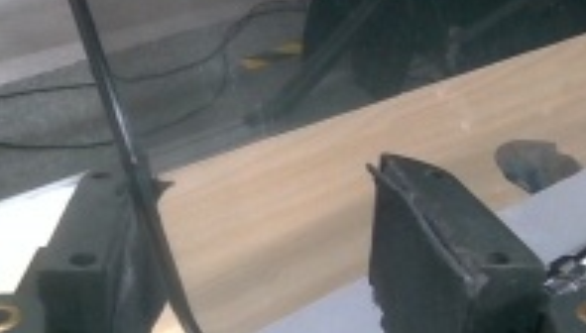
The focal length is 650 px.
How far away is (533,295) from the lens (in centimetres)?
8.0

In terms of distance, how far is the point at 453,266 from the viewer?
0.268ft

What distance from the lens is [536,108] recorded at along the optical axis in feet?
0.640

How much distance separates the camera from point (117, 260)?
79 mm

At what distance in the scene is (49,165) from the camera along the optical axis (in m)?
1.225

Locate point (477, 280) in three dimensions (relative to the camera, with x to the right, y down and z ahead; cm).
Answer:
(2.1, 1.3, 7.8)

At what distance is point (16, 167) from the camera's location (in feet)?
3.937

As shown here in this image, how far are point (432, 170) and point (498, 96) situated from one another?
0.088m

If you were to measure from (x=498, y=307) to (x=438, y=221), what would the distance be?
0.015 metres

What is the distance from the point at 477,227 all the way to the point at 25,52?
61.84 inches

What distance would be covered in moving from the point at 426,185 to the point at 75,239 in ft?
0.173

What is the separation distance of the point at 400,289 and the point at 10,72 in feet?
4.903

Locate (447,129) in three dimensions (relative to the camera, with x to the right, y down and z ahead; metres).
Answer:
(0.039, -0.010, 0.176)

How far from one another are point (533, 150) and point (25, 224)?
0.195 m

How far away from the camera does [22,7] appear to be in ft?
5.302

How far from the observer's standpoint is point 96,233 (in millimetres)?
82

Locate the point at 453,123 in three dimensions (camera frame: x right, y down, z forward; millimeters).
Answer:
(41, -11, 178)

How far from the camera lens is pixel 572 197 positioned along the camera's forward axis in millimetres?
185
